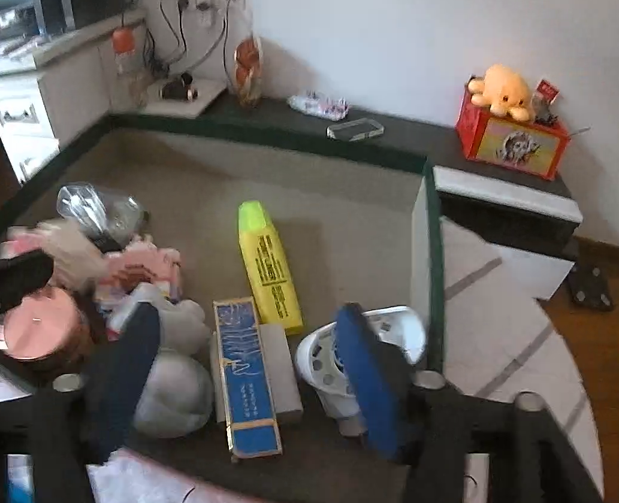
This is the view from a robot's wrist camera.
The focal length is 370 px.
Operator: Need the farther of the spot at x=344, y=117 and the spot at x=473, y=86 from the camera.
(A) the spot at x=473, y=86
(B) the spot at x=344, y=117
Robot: (B)
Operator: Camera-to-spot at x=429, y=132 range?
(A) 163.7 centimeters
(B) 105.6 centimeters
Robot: (B)
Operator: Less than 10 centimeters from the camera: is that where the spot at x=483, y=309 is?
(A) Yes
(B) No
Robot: (B)
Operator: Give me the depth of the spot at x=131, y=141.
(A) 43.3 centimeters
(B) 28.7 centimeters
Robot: (B)
